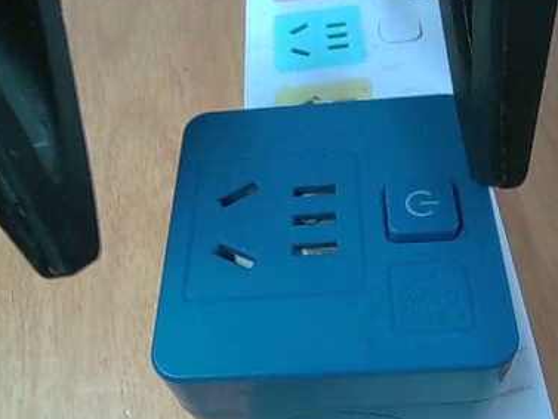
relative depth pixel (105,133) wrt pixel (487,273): 17 centimeters.
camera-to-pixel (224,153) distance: 12 centimeters.
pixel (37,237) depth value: 10 centimeters.
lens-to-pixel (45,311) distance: 21 centimeters.
